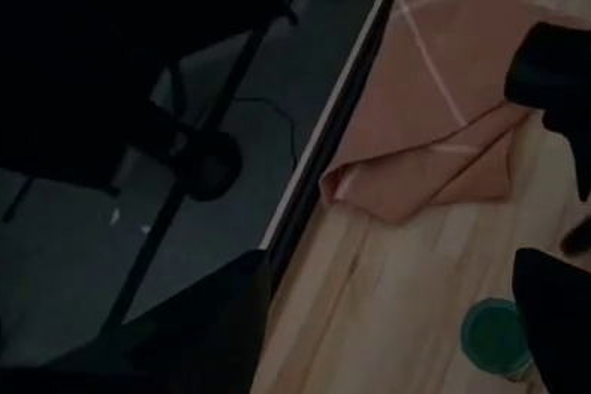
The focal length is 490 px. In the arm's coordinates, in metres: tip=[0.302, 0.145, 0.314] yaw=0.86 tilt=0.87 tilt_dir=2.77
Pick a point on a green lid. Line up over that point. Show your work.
Green lid: at (497, 340)
Where the gripper would land: (502, 369)
Gap right in the image ≈ -0.001 m
Gap up in the image ≈ 0.016 m
Image right, in the arm's axes = (cos(yaw), sin(yaw)) = (cos(0.86), sin(0.86)) = (0.652, 0.758)
Image up, in the arm's axes = (-sin(yaw), cos(yaw)) = (-0.758, 0.652)
Move = gap right · image right + gap up · image up = -0.001 · (0.652, 0.758) + 0.016 · (-0.758, 0.652) = (-0.013, 0.010) m
Goal = tip + move = (0.302, 0.145) + (-0.013, 0.010) = (0.289, 0.155) m
Length of the move = √((-0.013)² + 0.010²) = 0.016 m
Lined up to begin with (within 0.02 m)? 0.016 < 0.02, so yes
